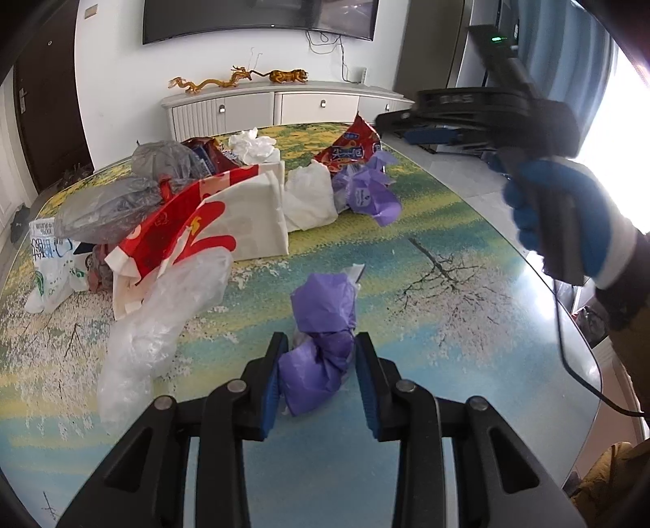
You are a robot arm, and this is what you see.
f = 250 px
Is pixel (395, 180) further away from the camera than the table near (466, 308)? yes
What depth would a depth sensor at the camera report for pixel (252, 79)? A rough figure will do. The range from the camera to pixel (252, 79) is 116 centimetres.
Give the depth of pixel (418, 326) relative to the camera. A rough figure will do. Pixel (418, 326) appears at a camera distance of 15 centimetres.
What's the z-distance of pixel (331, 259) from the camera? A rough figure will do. Measured from the camera, pixel (331, 259) is 18 centimetres away.
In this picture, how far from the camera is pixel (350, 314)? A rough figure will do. Relative to the camera, pixel (350, 314) sits at a depth of 11 centimetres.
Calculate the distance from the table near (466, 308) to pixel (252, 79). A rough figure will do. In the real scene, the table near (466, 308) and pixel (252, 79) are separated by 169 centimetres, point to point.
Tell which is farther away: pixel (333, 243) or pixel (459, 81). Checking pixel (333, 243) against pixel (459, 81), the farther from the camera turns out to be pixel (459, 81).
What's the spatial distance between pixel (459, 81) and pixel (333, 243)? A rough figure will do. In the real scene, pixel (459, 81) and pixel (333, 243) are separated by 199 centimetres, point to point.
